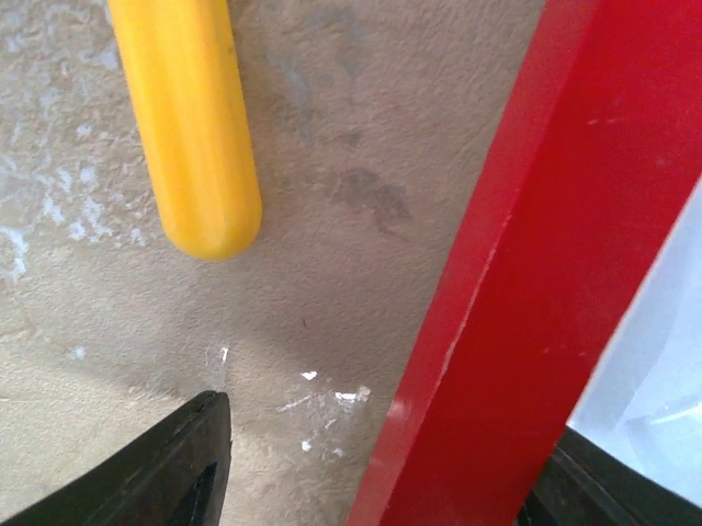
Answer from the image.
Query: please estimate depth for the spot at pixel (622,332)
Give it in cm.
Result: About 9.3 centimetres.
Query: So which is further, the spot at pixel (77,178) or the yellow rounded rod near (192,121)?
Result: The spot at pixel (77,178).
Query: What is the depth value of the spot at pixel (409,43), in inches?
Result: About 3.1 inches.
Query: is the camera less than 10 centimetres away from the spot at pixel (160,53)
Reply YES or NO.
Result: YES.
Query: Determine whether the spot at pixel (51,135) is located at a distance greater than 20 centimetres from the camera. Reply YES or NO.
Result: NO.
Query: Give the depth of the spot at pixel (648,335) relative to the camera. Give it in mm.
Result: About 93 millimetres.
